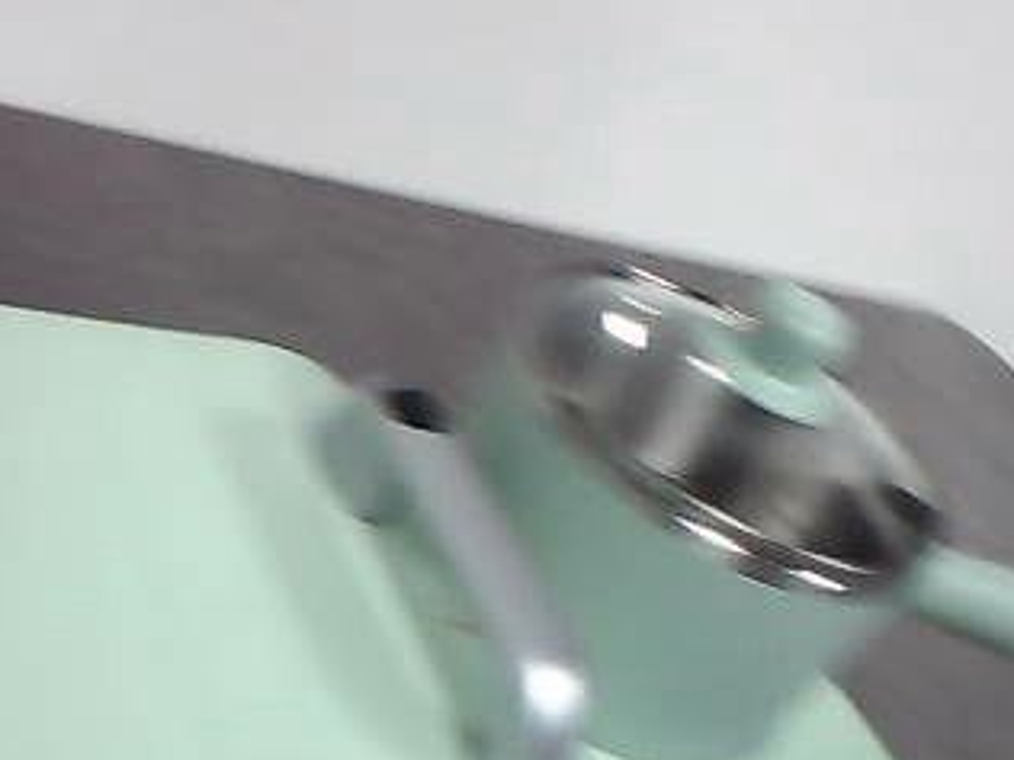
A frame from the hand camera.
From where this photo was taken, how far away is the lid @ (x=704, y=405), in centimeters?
44.9
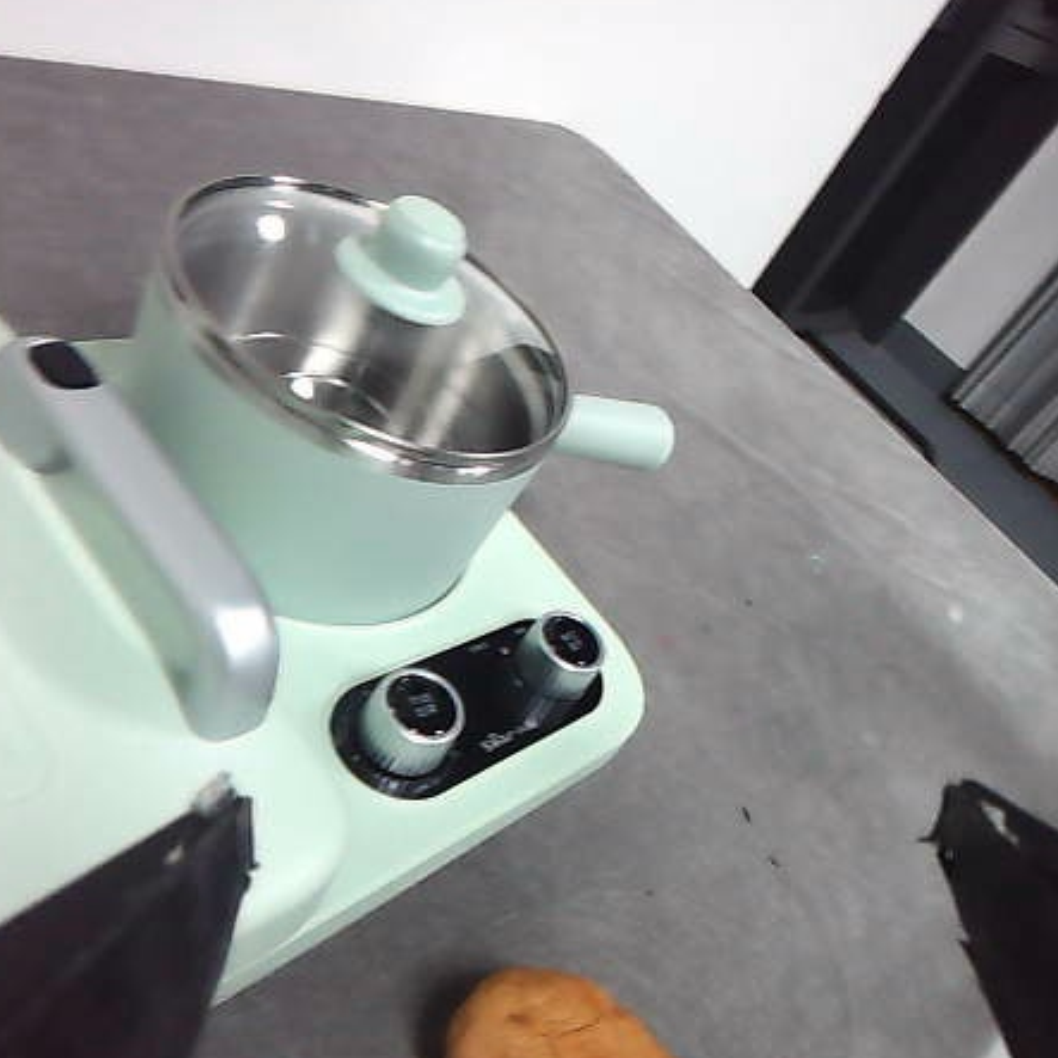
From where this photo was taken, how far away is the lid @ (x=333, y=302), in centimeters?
38.7
